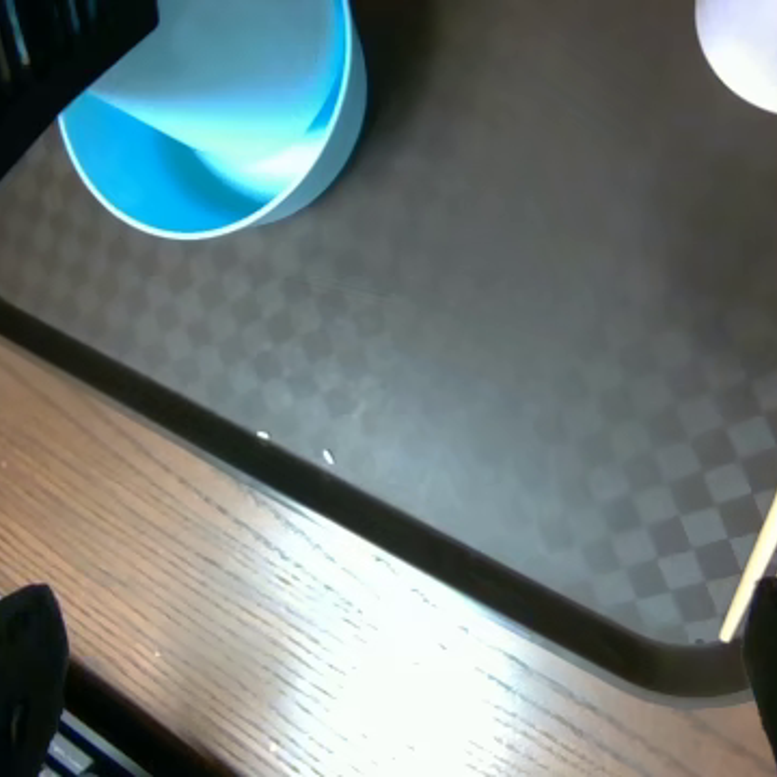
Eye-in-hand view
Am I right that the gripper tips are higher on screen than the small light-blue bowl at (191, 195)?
no

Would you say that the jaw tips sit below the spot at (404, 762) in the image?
no

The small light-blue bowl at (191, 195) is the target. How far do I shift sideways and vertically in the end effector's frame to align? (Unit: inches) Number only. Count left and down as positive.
[+3.1, -1.0]

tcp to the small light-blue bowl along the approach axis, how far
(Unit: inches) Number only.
8.1

